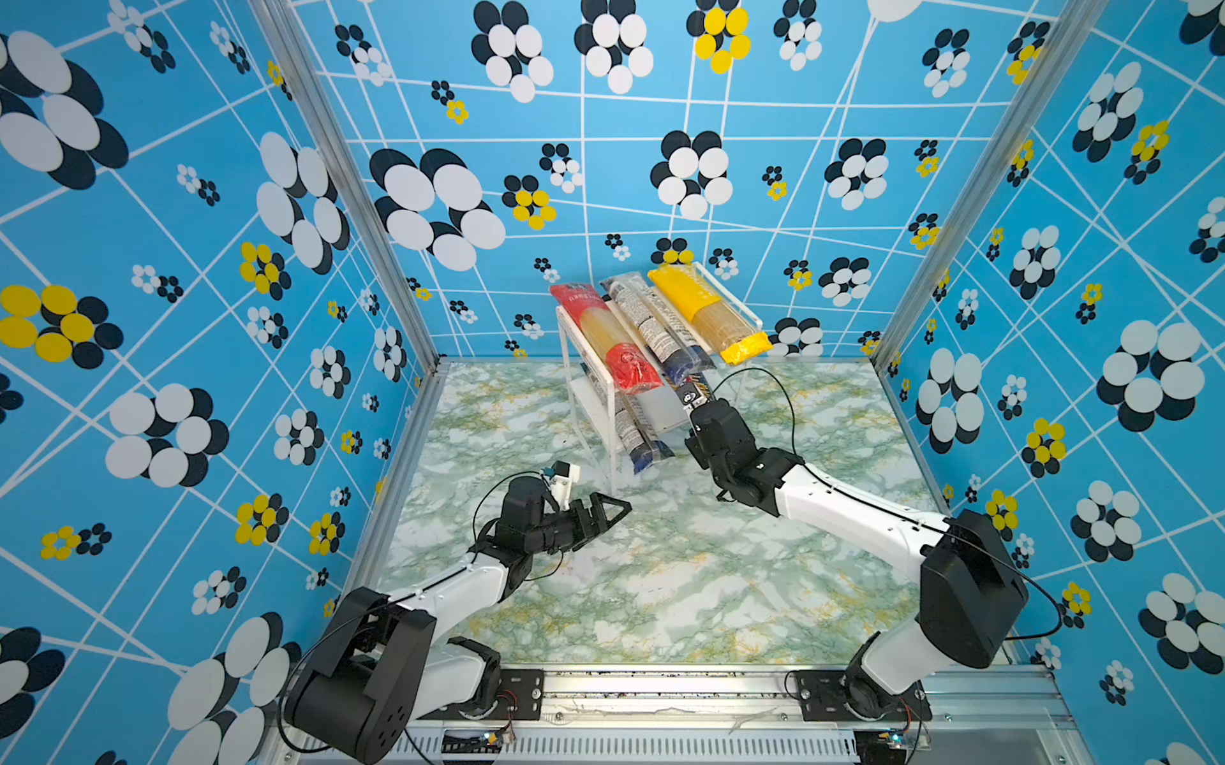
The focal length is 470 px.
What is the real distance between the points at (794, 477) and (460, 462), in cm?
73.0
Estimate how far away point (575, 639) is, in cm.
81.0
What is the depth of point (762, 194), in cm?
93.2
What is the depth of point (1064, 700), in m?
0.75
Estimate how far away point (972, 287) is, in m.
0.94
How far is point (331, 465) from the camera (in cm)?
87.0
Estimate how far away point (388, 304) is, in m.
1.07
